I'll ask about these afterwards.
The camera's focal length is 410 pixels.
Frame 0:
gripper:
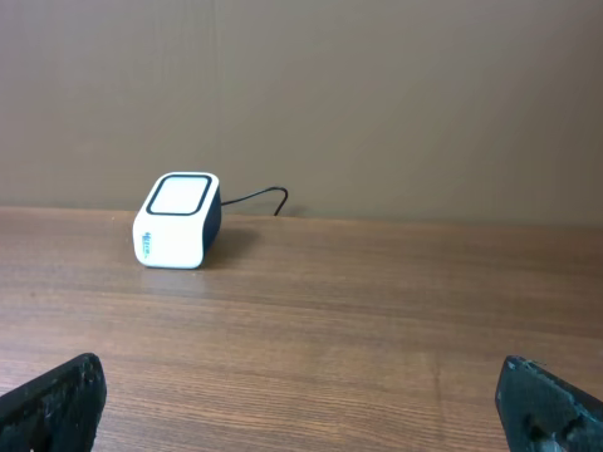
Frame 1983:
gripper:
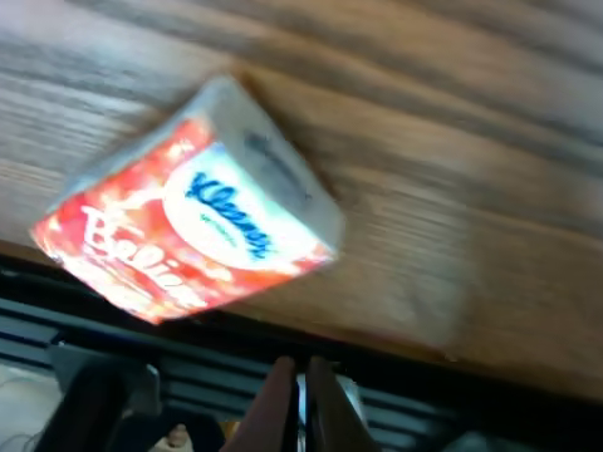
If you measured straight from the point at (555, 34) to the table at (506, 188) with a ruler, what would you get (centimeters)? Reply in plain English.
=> 4.2 cm
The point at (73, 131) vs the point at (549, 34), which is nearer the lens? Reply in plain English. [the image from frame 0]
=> The point at (549, 34) is the nearer one.
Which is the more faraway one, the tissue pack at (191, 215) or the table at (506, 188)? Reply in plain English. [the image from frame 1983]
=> The table, I'd say.
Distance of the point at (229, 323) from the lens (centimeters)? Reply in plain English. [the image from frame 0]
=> Approximately 41.2 cm.
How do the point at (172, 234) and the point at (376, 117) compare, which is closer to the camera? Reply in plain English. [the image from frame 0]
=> The closer one is the point at (172, 234).
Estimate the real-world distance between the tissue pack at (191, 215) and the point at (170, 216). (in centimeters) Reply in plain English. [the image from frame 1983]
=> About 0.5 cm apart.
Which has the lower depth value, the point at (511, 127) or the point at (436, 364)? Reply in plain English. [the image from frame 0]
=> The point at (436, 364) is the nearer one.
